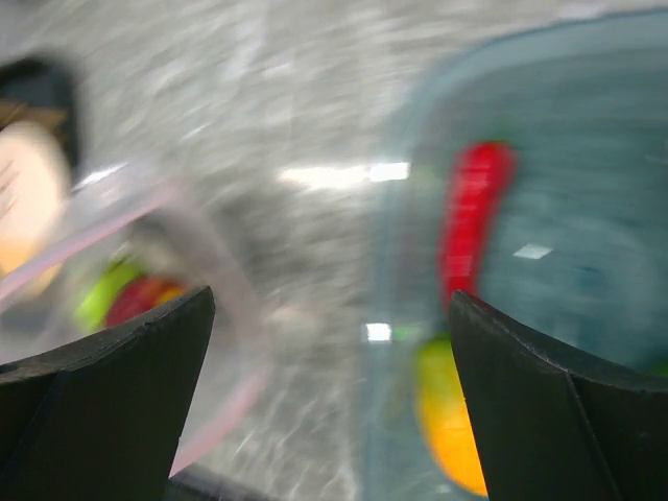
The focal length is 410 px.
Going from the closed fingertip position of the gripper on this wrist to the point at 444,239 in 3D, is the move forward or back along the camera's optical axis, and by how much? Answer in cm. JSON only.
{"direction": "forward", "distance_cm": 16.0}

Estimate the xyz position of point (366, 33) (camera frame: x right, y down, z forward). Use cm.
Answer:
(2.0, -17.3, 32.9)

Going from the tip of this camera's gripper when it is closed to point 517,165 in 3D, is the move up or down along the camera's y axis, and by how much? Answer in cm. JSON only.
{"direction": "up", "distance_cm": 7.8}

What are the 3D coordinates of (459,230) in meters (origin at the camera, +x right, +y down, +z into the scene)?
(0.081, -0.013, 0.282)

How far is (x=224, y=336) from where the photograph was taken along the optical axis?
414mm

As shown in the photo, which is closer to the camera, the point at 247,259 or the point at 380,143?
the point at 380,143

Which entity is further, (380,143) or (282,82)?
(282,82)

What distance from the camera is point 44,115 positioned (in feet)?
1.63

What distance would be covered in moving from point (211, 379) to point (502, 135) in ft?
1.18

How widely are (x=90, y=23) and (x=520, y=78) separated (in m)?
0.47

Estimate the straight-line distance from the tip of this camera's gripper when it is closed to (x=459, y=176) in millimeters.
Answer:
172

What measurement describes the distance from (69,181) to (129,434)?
49.1 centimetres

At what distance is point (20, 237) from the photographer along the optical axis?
53.2cm

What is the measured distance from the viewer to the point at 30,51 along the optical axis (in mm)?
503

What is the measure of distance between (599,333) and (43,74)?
64.0 centimetres

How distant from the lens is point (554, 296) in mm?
288

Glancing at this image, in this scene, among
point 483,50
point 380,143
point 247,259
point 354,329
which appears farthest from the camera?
point 247,259

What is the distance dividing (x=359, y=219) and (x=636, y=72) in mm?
212

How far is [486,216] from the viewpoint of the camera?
0.28 meters

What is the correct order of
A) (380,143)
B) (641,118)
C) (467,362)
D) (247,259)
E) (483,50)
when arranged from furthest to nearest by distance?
(247,259)
(380,143)
(483,50)
(641,118)
(467,362)

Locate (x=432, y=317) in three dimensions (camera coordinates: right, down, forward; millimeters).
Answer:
(72, 55, 326)

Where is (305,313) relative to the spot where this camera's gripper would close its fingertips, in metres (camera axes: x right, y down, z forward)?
(-0.028, 0.041, 0.224)

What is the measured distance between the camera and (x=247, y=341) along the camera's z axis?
0.40 metres

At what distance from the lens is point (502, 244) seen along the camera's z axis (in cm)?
30.0

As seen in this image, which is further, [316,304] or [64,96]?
[64,96]

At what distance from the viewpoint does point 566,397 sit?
70 mm

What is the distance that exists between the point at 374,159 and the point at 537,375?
0.897 ft
